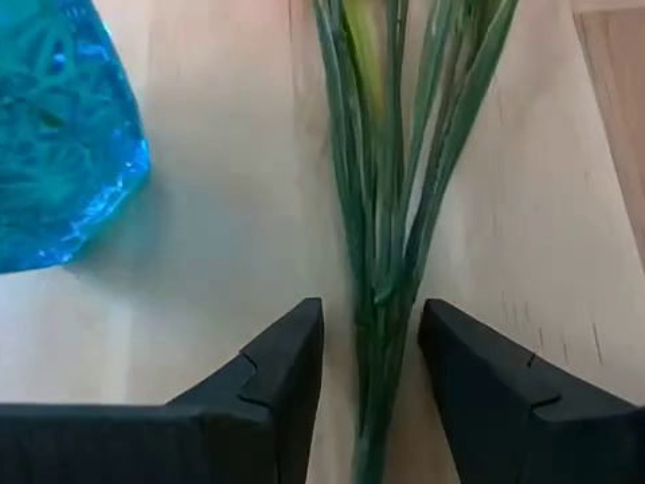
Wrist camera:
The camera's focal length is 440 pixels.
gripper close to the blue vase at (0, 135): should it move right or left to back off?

right

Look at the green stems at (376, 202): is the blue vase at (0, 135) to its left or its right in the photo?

left

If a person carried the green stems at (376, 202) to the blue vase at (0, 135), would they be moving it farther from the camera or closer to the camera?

closer

